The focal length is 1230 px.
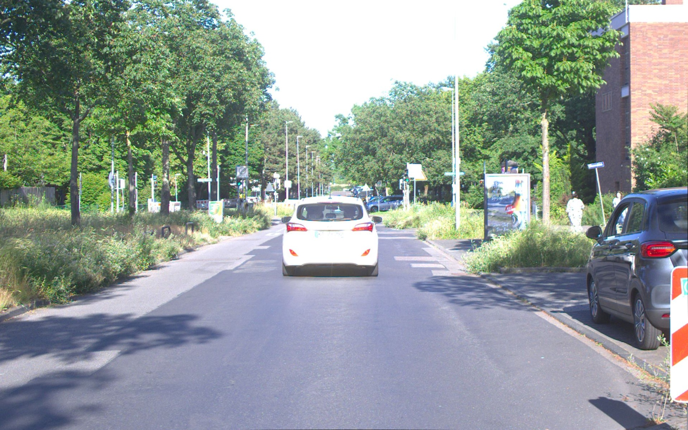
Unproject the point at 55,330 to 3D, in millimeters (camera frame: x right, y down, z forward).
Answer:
(-3383, 1403, 14512)

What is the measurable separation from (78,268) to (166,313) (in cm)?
260

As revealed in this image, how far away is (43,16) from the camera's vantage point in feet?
80.6

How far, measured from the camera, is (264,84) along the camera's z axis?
190ft

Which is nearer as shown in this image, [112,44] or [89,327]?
[89,327]

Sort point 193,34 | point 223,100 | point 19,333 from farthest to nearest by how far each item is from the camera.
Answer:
1. point 193,34
2. point 223,100
3. point 19,333

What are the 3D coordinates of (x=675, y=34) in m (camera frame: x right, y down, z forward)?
(15.70, -8.25, 57.79)

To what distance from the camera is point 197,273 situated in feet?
81.6

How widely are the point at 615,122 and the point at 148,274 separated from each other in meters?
43.4

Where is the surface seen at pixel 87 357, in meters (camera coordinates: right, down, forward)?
(-2.44, 1.40, 11.82)

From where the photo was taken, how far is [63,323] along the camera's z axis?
1533 cm

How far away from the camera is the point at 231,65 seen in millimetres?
48060

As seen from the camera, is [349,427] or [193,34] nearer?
[349,427]

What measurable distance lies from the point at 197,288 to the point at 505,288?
17.1 ft

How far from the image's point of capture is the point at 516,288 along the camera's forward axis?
66.9 feet

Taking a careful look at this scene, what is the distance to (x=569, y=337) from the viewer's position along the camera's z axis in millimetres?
13454

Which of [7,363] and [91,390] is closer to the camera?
[91,390]

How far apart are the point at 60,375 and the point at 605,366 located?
16.1ft

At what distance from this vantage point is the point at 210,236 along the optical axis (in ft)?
130

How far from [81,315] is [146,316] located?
1182 mm

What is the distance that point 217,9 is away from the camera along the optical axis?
50768mm

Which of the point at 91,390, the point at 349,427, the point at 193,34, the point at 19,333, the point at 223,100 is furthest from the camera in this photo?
the point at 193,34

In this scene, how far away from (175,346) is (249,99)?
37.9 metres
